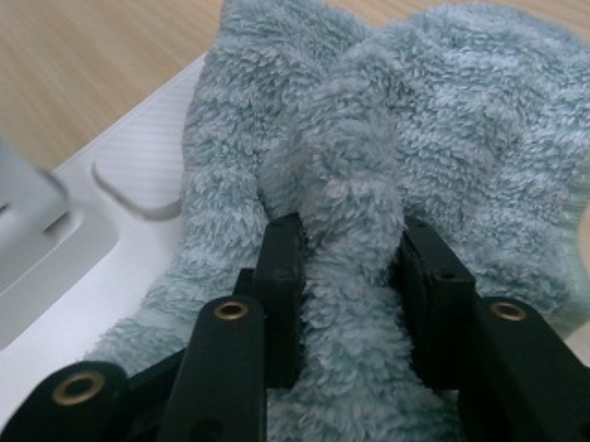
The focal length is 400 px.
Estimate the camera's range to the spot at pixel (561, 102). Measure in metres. 0.098 m
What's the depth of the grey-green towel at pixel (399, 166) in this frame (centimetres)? 10.0 cm
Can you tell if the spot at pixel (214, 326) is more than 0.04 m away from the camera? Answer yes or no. Yes
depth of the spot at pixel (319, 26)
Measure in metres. 0.116 m
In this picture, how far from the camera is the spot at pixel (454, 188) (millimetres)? 99 mm
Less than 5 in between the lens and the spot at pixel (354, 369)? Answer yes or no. Yes
